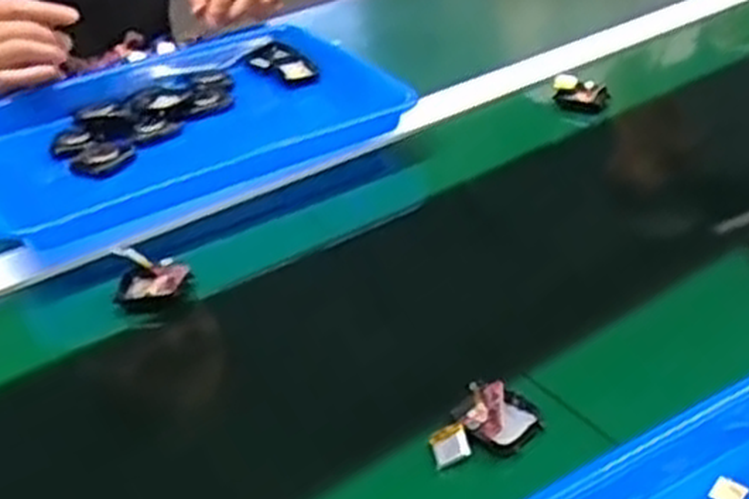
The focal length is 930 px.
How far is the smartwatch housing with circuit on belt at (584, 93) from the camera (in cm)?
83.3
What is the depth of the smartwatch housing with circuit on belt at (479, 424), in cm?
50.7
